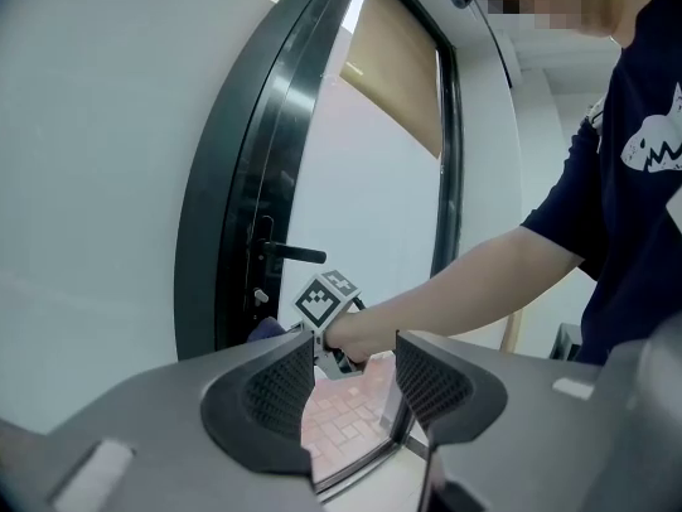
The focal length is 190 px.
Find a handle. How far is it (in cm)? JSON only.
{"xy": [289, 255], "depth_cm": 31.8}
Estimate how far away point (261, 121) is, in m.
0.27
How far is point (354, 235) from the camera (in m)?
0.50
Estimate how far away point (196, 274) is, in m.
0.23
